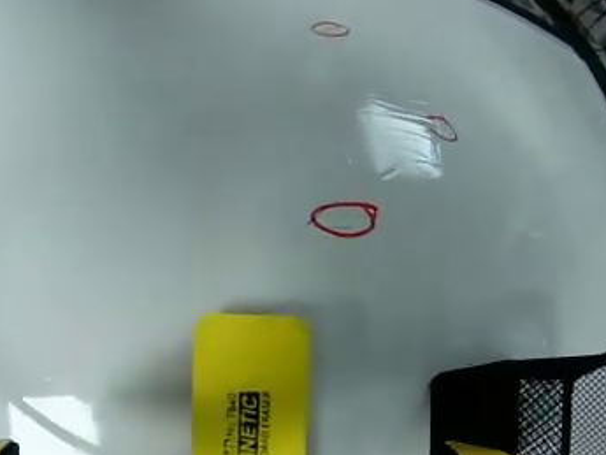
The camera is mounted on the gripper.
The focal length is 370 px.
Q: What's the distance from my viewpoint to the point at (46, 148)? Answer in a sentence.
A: In this image, the depth of the point at (46, 148) is roughly 175 millimetres.
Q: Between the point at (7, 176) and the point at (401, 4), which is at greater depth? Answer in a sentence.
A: For the point at (7, 176) versus the point at (401, 4), the deeper object is the point at (401, 4).
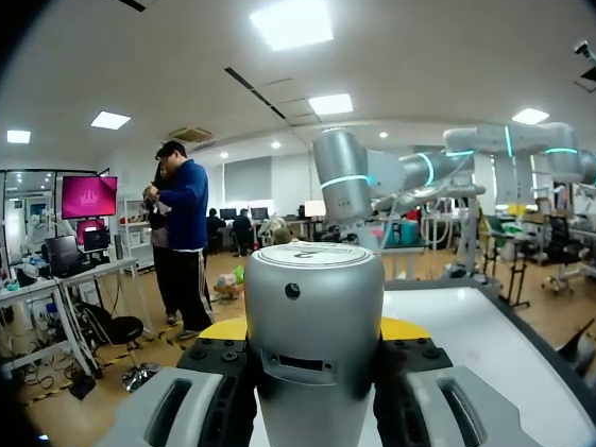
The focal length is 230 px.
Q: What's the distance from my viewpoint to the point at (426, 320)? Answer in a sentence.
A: In this image, the depth of the point at (426, 320) is roughly 472 millimetres.
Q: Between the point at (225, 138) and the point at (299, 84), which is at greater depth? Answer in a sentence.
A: For the point at (225, 138) versus the point at (299, 84), the deeper object is the point at (225, 138).
